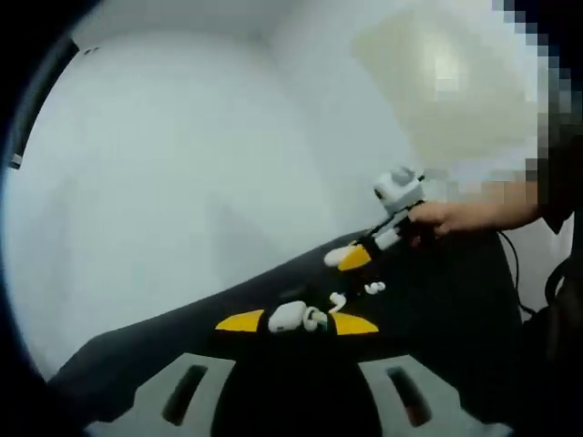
Q: is the surface at (x=351, y=147) more distant from the lens than the surface at (x=223, y=180)
Options: Yes | No
A: Yes
Q: Report the depth value at the surface at (x=227, y=174).
Options: 428.0 cm | 126.2 cm | 232.4 cm | 68.5 cm
A: 68.5 cm
Q: What is the distance between the camera and the surface at (x=361, y=82)?
Options: 67.2 cm | 123.2 cm | 225.9 cm | 414.4 cm
A: 67.2 cm
Q: Find the depth of the surface at (x=433, y=297).
Options: 15.0 cm | 131.0 cm | 63.6 cm | 30.9 cm
A: 15.0 cm
